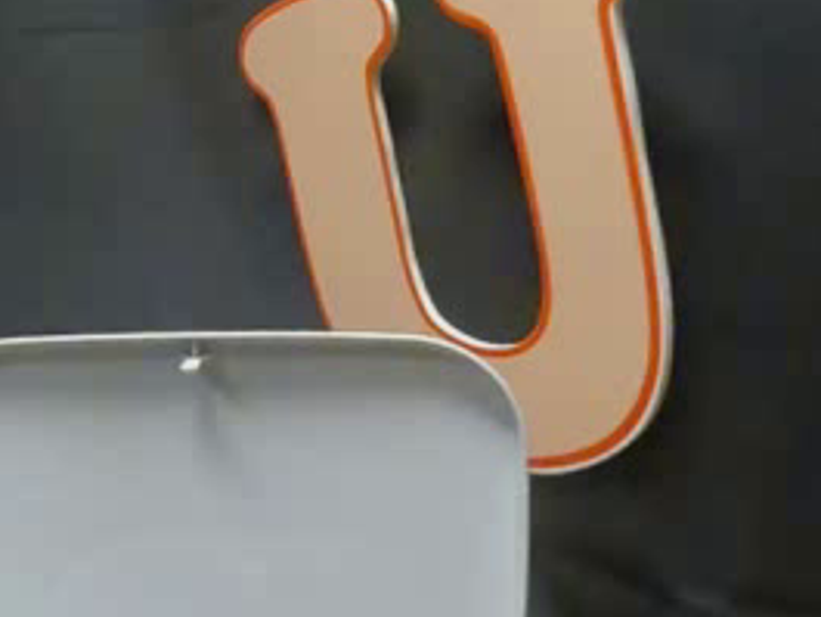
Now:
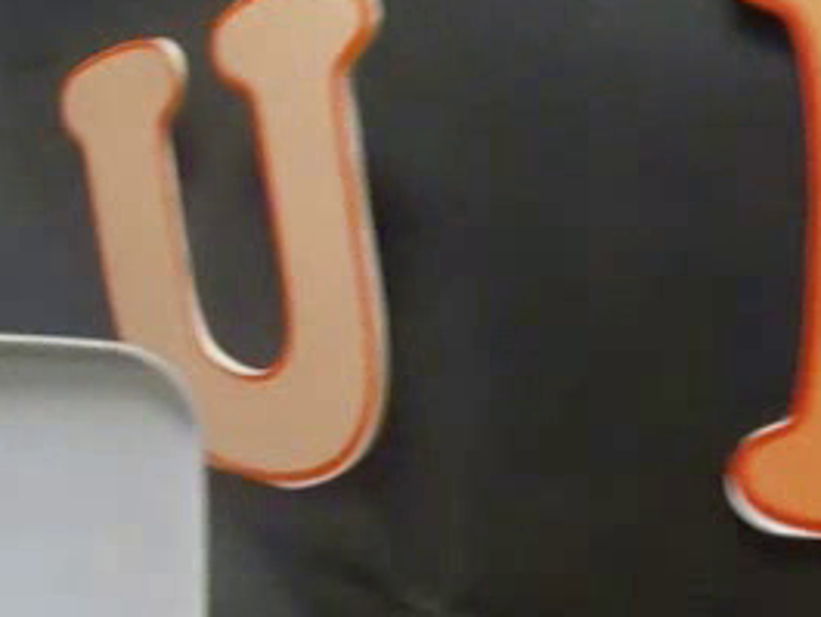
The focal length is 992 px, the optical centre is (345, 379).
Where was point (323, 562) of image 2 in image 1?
[575, 555]
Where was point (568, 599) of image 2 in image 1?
out of view
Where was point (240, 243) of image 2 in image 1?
[475, 201]
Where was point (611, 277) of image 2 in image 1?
out of view
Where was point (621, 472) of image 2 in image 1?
out of view
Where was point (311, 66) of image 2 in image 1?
out of view
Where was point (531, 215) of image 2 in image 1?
out of view
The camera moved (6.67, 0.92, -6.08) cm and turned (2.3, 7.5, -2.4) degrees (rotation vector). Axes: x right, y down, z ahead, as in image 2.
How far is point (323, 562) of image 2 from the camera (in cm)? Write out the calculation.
Match in image 1: (575, 555)
Lens distortion: too large to triangulate
Depth ≈ 56.4 cm
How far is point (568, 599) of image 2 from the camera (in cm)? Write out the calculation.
Match in image 1: out of view, so can't triangulate
Depth ≈ 47.6 cm
